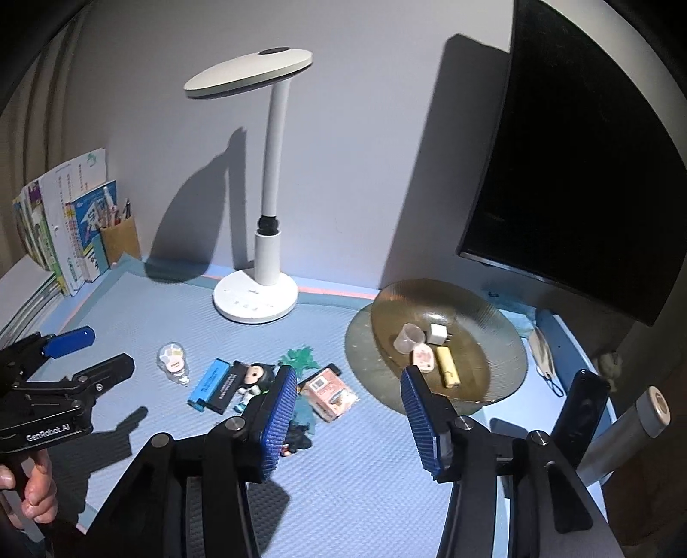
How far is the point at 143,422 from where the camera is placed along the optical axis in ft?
0.778

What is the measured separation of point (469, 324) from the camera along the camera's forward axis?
18.75 inches

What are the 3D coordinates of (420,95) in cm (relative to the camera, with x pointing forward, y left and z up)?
(33.4, -12.7, 35.0)

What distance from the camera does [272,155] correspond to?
0.352 meters

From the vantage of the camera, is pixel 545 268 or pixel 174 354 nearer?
pixel 174 354

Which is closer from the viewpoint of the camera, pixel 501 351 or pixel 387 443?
pixel 387 443

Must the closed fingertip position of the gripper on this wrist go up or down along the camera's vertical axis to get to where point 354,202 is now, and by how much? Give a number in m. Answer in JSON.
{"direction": "up", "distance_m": 0.219}

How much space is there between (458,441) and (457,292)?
0.454 m

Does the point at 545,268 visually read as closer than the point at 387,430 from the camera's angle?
No

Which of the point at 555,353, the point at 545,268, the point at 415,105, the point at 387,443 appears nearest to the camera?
the point at 387,443

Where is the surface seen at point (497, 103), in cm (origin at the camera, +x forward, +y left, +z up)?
(31.6, -27.5, 36.0)

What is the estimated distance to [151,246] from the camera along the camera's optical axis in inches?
20.44

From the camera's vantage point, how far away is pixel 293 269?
55.0 centimetres

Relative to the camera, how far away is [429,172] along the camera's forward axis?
41.9cm

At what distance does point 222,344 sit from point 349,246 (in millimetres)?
300

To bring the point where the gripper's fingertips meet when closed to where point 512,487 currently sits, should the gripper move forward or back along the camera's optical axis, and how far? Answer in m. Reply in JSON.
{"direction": "back", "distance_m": 0.074}

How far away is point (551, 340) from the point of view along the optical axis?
0.481m

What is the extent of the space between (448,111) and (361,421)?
1.671ft

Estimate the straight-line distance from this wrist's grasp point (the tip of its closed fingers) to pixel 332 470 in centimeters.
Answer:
19.9

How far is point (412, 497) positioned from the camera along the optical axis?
0.772 ft

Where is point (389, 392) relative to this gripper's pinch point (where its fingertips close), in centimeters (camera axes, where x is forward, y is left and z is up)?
(22.9, -6.1, -9.1)

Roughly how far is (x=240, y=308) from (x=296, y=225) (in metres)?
0.194

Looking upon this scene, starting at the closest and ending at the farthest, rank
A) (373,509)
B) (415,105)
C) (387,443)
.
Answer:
(373,509) → (387,443) → (415,105)

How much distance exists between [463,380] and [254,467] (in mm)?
402

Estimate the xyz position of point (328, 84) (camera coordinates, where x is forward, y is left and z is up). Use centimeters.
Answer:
(33.1, 2.8, 36.5)

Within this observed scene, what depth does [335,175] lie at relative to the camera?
0.433 meters

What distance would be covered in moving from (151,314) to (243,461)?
0.449 meters
